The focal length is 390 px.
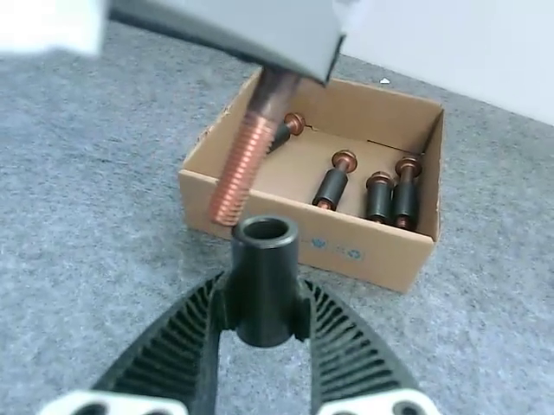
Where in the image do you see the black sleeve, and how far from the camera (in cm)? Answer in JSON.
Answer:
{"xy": [262, 273], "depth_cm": 10.5}

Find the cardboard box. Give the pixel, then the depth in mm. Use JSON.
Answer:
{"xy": [346, 241], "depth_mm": 227}

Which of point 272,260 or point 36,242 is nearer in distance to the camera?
point 272,260

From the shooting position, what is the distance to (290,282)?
0.109 metres

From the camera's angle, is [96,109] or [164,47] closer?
[96,109]

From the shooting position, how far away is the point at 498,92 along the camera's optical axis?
1.327ft

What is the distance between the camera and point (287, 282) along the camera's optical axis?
109 mm

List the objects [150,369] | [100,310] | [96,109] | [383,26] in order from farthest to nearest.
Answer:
[383,26], [96,109], [100,310], [150,369]

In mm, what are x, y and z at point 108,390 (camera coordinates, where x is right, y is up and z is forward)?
(-34, -35, 75)

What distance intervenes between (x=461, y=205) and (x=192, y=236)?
0.674 feet

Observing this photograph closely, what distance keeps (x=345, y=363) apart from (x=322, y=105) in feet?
0.914

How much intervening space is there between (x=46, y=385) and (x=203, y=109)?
259 millimetres

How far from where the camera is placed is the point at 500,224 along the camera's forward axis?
11.56 inches

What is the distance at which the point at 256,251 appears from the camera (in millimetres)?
102

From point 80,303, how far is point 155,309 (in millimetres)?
43

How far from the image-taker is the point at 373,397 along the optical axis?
0.075 meters

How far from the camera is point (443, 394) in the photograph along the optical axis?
20.5cm

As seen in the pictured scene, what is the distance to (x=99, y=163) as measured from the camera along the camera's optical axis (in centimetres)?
30.8

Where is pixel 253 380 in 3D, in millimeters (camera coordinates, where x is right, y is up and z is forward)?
(-18, -90, 202)
